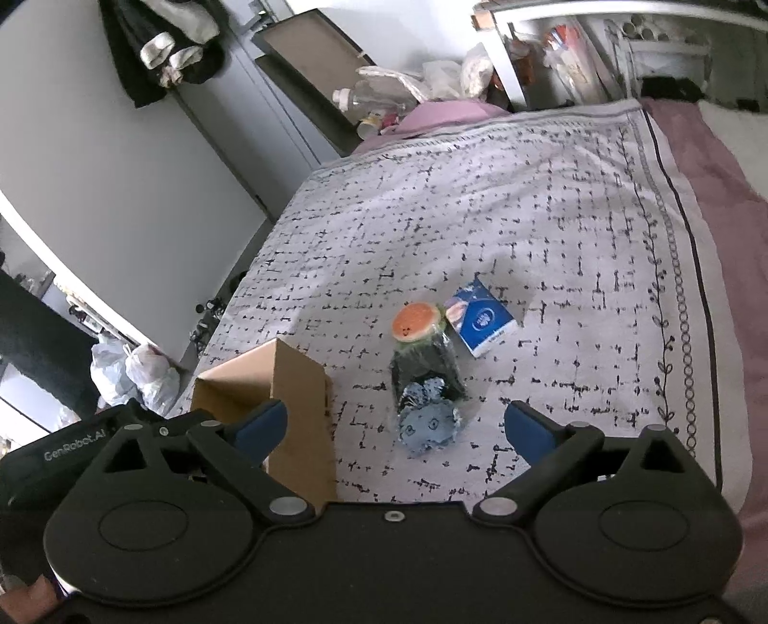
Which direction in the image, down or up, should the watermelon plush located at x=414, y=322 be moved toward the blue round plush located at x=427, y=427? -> down
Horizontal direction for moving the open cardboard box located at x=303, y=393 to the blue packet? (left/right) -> right
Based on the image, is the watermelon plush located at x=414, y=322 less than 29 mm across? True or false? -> false
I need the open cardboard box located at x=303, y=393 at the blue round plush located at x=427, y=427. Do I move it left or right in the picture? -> right
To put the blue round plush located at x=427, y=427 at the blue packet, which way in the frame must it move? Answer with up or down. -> up
